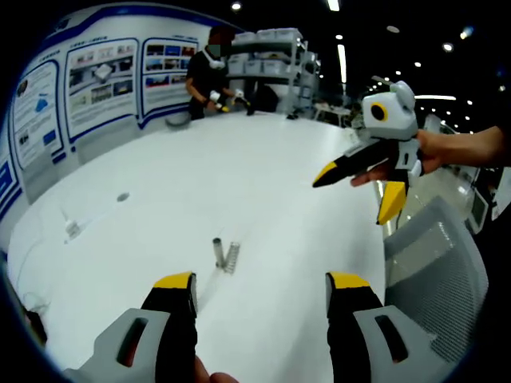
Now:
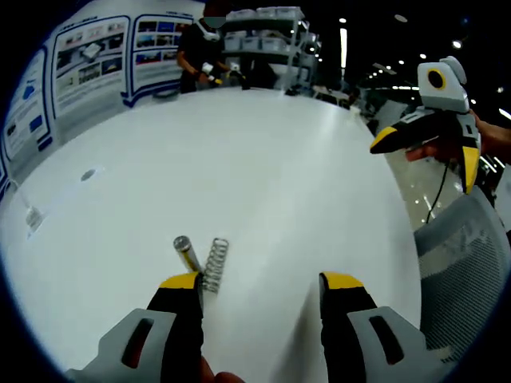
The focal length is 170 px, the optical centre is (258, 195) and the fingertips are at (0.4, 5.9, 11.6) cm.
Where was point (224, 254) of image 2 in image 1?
[237, 252]
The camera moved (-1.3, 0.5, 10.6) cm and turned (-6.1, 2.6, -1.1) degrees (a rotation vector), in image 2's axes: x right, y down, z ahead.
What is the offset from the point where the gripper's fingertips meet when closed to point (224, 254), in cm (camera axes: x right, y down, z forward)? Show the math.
In image 1: (237, 252)
Lens distortion: too large to triangulate
Estimated depth ≈ 15.4 cm
Right of the camera ≈ -3.2 cm
Down from the camera ≈ 5.6 cm
From the fingertips = (right, down, depth) − fingertips = (-3.2, 5.6, 15.4) − (0.4, 5.9, 11.6) = (-3.6, -0.3, 3.8) cm
If I closed now, would that point be between the fingertips? no
